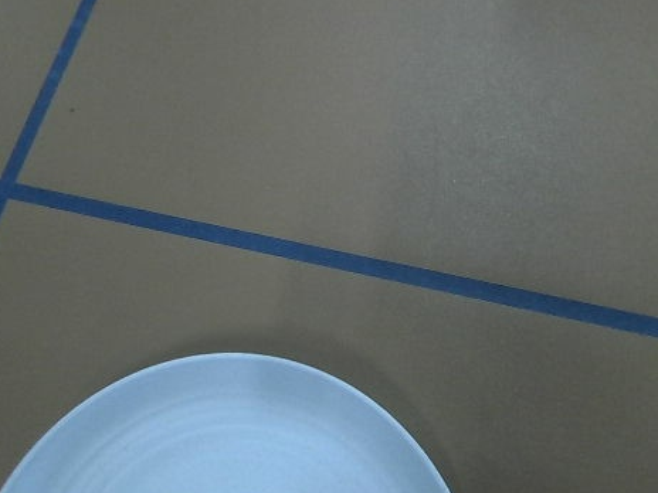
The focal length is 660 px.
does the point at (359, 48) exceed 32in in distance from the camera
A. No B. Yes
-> A. No
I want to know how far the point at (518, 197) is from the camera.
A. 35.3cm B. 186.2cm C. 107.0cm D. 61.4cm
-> A. 35.3cm
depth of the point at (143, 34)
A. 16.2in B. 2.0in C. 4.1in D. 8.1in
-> A. 16.2in
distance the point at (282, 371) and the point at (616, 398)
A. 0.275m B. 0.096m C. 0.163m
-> C. 0.163m
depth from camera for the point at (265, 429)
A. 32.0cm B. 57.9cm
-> A. 32.0cm
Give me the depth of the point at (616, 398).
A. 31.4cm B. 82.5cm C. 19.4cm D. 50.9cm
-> A. 31.4cm
